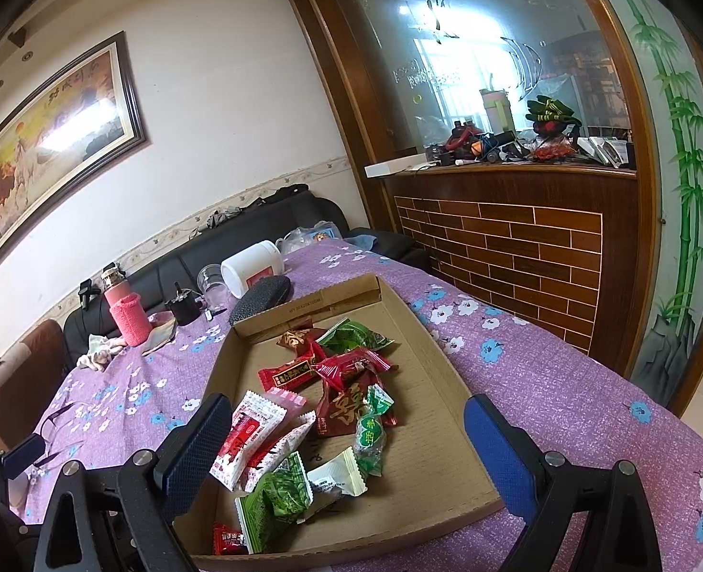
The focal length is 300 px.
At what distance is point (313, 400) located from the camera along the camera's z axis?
249mm

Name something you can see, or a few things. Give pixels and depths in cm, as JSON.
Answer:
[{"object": "shallow cardboard tray", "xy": [427, 344], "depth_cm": 23.4}]

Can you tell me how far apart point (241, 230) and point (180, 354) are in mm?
1190

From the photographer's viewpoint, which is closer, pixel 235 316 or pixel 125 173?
pixel 235 316

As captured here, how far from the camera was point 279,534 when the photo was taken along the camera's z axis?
13.1 cm

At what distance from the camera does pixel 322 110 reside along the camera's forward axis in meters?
1.68

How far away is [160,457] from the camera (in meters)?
0.06

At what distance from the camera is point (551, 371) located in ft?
0.58

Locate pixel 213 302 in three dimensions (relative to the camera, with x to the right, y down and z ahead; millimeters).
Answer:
(-290, 30, 571)

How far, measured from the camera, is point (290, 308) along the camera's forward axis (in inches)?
14.69

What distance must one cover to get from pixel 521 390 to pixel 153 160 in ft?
6.34

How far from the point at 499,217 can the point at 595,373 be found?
2.431ft

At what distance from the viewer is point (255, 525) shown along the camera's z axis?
0.408ft

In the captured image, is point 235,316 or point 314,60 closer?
point 235,316

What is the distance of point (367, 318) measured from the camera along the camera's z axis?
14.11 inches

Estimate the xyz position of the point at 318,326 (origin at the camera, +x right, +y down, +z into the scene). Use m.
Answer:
(-0.042, 0.051, 0.371)

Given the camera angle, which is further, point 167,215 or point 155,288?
point 167,215

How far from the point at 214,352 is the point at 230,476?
0.27 metres
